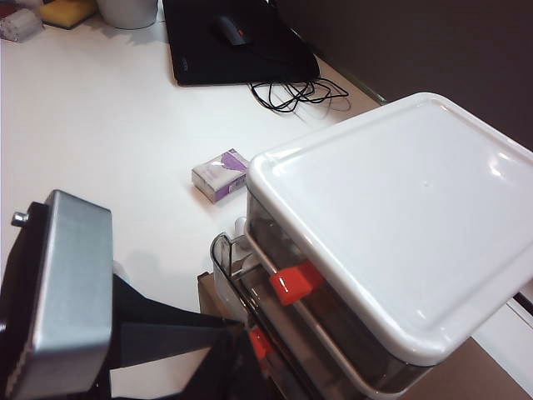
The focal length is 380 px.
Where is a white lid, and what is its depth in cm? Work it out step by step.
Location: (405, 199)
Opposite edges: (346, 121), (503, 302)
Apparent span = sqrt((503 - 346)^2 + (302 - 121)^2) = 240 px
Real span ≈ 13.1 cm
Distance from the camera = focal length * real span / apparent span = 380 * 13.1 / 240 = 20.7 cm
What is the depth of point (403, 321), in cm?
15.3
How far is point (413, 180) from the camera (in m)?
0.211
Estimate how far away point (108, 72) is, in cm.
69.2
